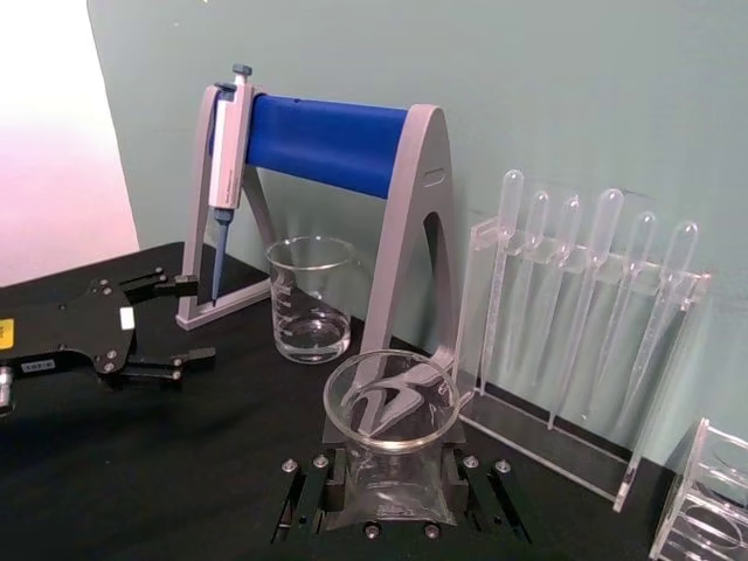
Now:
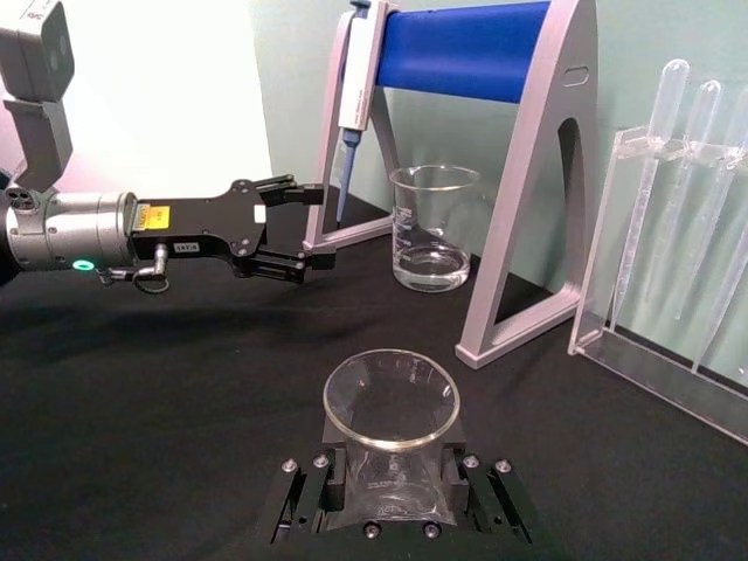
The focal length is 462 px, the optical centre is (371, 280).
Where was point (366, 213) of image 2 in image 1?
[242, 276]
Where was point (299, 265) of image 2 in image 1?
[176, 375]
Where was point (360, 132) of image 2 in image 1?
[232, 210]
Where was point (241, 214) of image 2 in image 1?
[104, 322]
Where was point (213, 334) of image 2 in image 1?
[75, 444]
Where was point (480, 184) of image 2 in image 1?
[356, 254]
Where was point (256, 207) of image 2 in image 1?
[122, 311]
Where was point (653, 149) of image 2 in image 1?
[502, 241]
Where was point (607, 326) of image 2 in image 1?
[478, 387]
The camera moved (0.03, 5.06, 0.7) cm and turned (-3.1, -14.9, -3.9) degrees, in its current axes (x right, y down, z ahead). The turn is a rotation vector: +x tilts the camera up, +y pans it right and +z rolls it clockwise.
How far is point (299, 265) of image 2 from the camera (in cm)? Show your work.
In image 1: (176, 375)
Lens distortion: small
With the camera's turn undone = (176, 375) rotated by (3.1, 14.9, 3.9) degrees = (303, 335)
Parallax in y = 335 - 265 = 70 px
Pixels from centre = 335 - 280 = 55 px
Depth = (focal length · move down - pixels from centre · move ahead) / parallax = (462 · 5.06 - 55 · 0.7) / 70 = (2337.72 - 38.5) / 70 = 2299.22 / 70 = 32.8 cm
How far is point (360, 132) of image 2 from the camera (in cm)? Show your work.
In image 1: (232, 210)
Lens distortion: small
With the camera's turn undone = (232, 210) rotated by (3.1, 14.9, 3.9) degrees = (361, 182)
Parallax in y = 182 - 132 = 50 px
Pixels from centre = 182 - 280 = -98 px
Depth = (focal length · move down - pixels from centre · move ahead) / parallax = (462 · 5.06 - (-98) · 0.7) / 50 = (2337.72 - (-68.6)) / 50 = 2406.32 / 50 = 48.1 cm
